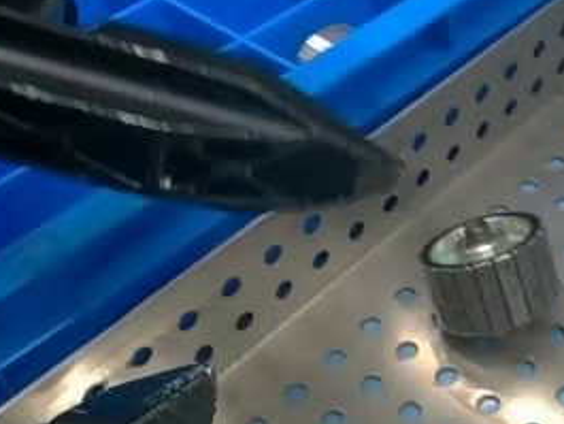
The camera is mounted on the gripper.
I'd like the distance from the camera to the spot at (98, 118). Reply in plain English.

Judging by eye, the spot at (98, 118) is 14.9 cm from the camera.

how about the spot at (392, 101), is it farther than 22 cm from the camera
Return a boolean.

true

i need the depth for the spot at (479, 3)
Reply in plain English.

The estimated depth of the spot at (479, 3) from the camera is 28.8 cm.

